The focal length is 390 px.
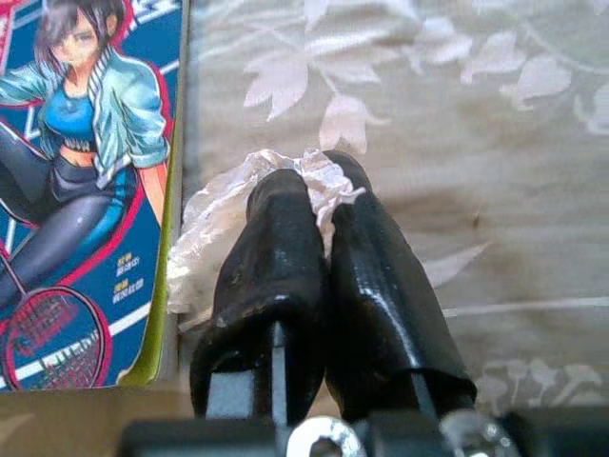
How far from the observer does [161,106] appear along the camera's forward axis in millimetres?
170

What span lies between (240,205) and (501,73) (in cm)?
12.2

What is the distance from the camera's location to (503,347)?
12.5 centimetres

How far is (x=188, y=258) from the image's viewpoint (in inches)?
5.27

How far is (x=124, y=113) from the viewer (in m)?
0.171

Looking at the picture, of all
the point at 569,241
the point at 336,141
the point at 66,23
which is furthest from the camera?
the point at 66,23

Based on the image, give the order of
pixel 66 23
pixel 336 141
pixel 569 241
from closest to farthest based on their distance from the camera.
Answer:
pixel 569 241 < pixel 336 141 < pixel 66 23

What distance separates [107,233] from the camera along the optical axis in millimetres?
150

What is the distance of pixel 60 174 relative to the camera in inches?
6.46

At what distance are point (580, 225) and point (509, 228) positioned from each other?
2.4cm

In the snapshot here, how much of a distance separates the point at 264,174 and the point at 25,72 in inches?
6.06

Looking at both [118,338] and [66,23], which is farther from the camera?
[66,23]

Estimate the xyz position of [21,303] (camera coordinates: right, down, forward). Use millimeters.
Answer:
(-109, 31, 146)

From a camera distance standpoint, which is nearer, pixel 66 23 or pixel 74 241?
pixel 74 241

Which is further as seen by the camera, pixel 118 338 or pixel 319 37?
pixel 319 37

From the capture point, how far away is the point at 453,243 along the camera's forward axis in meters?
0.136

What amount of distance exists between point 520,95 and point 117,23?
19.1 centimetres

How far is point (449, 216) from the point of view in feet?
0.458

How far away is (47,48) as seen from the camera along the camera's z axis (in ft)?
0.625

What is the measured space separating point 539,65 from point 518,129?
3.3 cm

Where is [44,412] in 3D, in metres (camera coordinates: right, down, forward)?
(-0.100, 0.073, 0.147)

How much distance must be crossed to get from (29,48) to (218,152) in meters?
0.121

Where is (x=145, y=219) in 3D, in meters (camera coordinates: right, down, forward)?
(-0.062, -0.001, 0.150)
